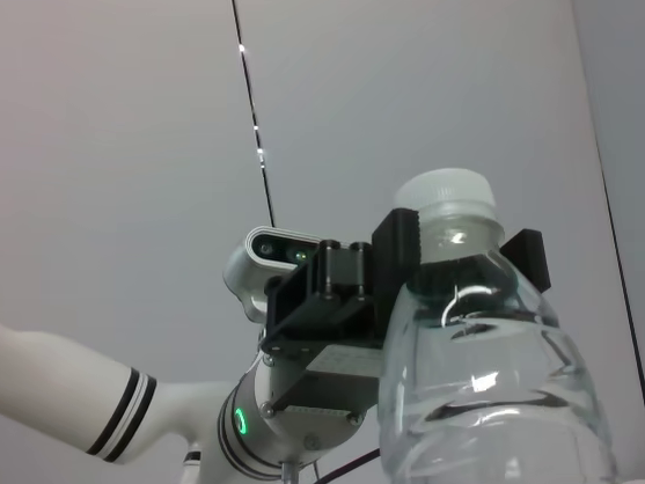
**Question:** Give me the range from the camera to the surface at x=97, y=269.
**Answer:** Somewhere near 29.3 inches.

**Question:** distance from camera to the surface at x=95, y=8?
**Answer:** 29.8 inches or so.

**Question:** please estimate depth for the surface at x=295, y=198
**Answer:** I'd say 30.5 inches.

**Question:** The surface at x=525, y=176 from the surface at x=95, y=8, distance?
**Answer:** Somewhere around 19.9 inches.

